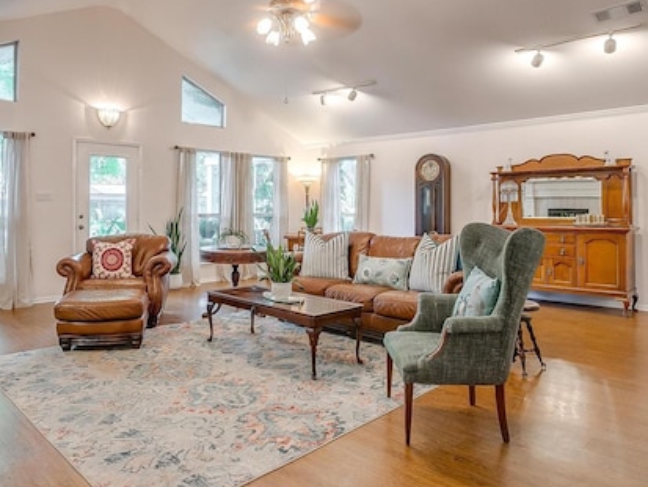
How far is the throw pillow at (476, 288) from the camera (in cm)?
273.2
